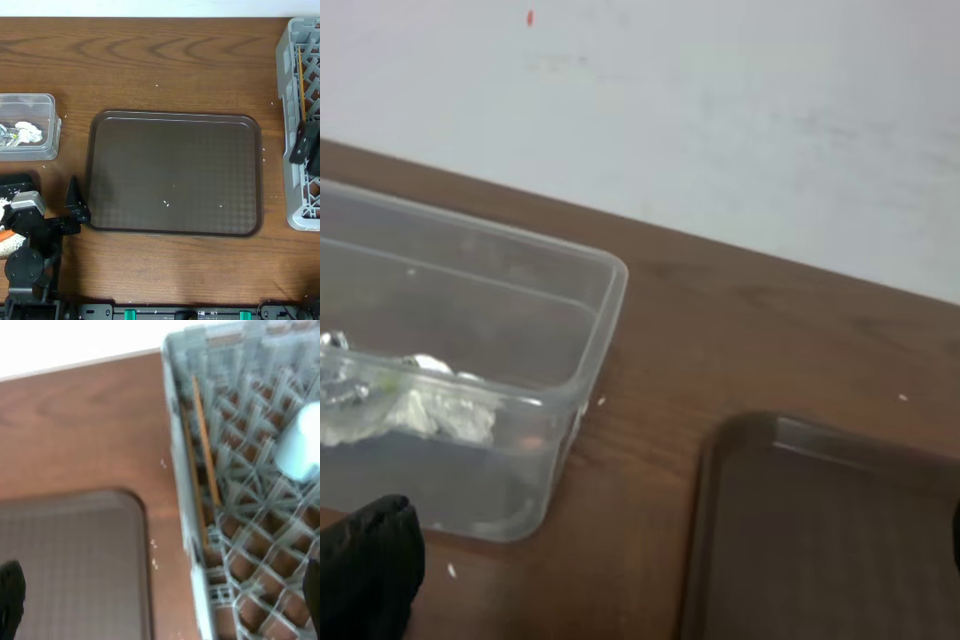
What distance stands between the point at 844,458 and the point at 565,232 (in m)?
0.329

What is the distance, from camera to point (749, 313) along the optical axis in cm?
49.8

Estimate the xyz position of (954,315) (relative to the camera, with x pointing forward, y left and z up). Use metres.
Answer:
(0.577, -0.328, 0.005)

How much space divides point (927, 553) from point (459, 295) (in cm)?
30.4

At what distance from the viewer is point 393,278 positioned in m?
0.346

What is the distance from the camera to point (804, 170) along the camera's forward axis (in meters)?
0.557

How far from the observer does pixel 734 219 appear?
23.35 inches

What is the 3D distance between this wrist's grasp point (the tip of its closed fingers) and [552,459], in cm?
16.3

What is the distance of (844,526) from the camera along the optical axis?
1.033 ft

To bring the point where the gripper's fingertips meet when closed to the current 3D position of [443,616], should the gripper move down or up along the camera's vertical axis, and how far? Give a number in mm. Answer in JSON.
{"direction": "down", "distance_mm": 87}

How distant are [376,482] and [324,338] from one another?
102mm

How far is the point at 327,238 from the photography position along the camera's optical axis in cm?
33.7

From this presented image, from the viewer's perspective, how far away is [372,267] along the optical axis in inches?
13.55

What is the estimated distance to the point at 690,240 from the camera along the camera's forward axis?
59.4 centimetres

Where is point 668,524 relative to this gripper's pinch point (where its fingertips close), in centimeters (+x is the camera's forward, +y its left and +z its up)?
(20.4, -0.9, -7.2)

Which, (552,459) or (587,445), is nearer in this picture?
(552,459)

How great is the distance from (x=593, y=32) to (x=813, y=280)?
1.036 ft

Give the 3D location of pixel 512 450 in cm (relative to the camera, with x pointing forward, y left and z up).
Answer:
(23.8, 5.1, -5.3)

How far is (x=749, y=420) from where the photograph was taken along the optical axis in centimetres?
37.3

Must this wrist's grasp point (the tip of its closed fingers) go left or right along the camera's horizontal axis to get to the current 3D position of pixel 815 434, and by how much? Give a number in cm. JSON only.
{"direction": "right", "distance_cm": 10.7}

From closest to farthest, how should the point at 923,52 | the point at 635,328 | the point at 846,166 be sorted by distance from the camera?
the point at 635,328 < the point at 923,52 < the point at 846,166

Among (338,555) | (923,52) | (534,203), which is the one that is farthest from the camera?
(534,203)

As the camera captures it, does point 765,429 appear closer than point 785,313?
Yes

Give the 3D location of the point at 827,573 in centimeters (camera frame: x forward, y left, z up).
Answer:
(28.8, -9.6, -13.0)

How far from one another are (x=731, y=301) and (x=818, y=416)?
0.147 meters

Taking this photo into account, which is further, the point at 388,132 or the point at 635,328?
the point at 388,132

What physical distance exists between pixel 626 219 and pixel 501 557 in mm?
406
